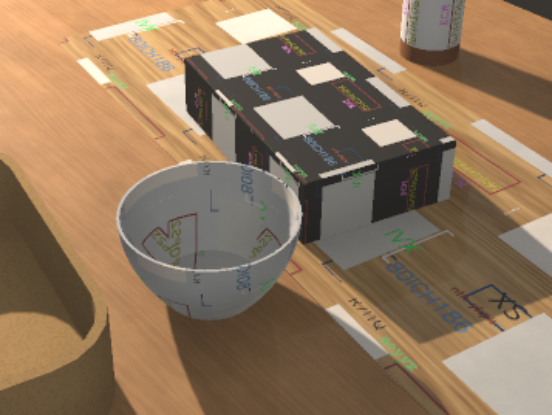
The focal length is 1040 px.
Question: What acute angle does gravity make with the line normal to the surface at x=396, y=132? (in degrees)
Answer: Approximately 0°.

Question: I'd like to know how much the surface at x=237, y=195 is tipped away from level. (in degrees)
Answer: Approximately 71°.

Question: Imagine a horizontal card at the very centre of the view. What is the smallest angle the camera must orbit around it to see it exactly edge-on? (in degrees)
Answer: Approximately 36°.

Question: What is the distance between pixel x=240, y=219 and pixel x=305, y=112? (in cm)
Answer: Approximately 10 cm.

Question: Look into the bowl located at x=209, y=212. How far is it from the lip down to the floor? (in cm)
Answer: Approximately 5 cm.

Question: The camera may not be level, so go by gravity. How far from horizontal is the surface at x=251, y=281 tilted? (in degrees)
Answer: Approximately 77°.

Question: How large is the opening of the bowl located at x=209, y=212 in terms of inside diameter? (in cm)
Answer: Approximately 11 cm.

